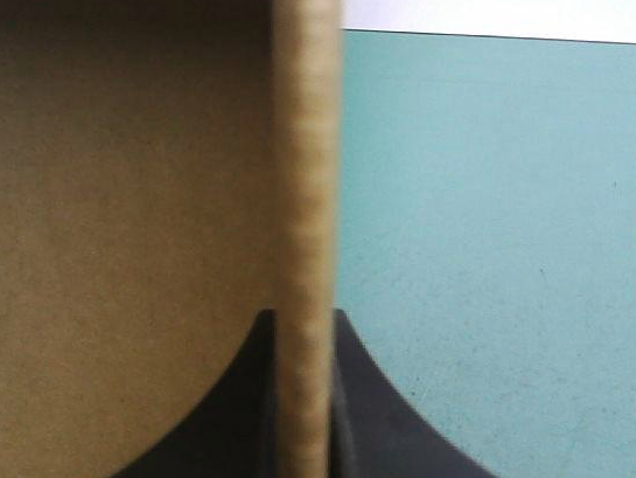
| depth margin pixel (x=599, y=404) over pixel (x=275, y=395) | 269 millimetres. |
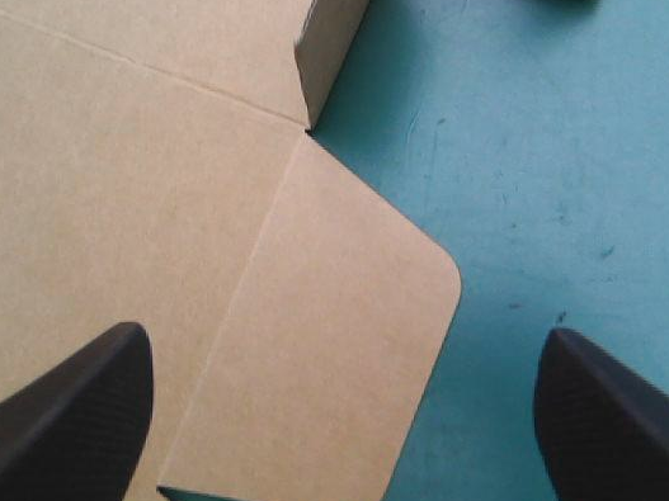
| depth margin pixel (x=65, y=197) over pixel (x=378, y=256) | 48 millimetres. |
